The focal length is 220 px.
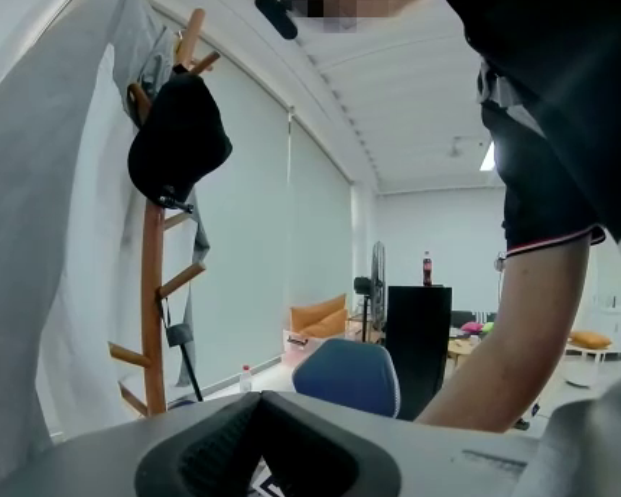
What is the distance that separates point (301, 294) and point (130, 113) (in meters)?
1.76

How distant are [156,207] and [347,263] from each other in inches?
113.06

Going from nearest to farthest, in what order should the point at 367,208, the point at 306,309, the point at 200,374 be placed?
the point at 200,374 → the point at 306,309 → the point at 367,208

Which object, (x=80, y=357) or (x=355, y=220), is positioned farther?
(x=355, y=220)

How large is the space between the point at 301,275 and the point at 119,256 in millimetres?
1675

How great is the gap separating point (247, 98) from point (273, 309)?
60.34 inches

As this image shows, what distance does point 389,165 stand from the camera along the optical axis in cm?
363.8

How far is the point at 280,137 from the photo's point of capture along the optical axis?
68.95 inches

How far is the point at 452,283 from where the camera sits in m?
3.58

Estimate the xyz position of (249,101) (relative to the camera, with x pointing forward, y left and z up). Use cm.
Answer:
(140.9, 38.8, 106.2)

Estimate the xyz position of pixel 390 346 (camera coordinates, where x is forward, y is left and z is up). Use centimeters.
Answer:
(136.4, -55.6, -62.9)

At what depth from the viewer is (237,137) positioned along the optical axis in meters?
1.28

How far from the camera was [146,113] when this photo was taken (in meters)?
0.26

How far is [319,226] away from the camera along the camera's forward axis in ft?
7.58

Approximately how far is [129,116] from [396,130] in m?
3.12

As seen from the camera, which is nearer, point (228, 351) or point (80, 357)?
point (80, 357)

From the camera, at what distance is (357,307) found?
123.38 inches

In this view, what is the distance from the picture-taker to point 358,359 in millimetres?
824

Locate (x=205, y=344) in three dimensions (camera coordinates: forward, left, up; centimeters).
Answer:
(95.3, 52.7, -48.8)

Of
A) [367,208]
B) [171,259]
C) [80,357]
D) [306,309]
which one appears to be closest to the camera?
[80,357]

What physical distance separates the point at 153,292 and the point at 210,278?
0.83 m

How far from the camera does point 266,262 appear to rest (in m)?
1.47

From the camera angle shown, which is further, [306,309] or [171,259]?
[306,309]
